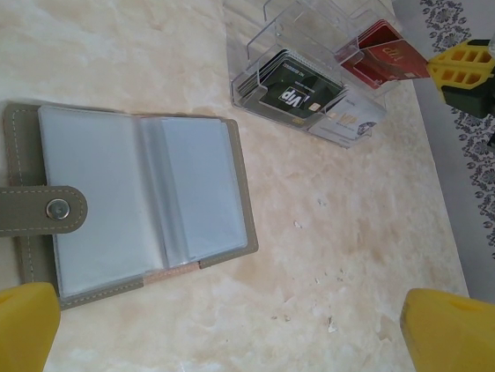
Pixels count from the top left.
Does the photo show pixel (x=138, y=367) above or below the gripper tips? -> below
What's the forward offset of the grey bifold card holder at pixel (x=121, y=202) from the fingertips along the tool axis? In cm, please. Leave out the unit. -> 9.7
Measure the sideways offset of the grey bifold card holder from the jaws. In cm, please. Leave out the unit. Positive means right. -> -6.1
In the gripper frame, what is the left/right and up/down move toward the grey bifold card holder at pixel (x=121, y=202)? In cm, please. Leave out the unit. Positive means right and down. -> (-6.1, 2.5)
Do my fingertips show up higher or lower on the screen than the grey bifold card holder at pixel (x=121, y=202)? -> lower
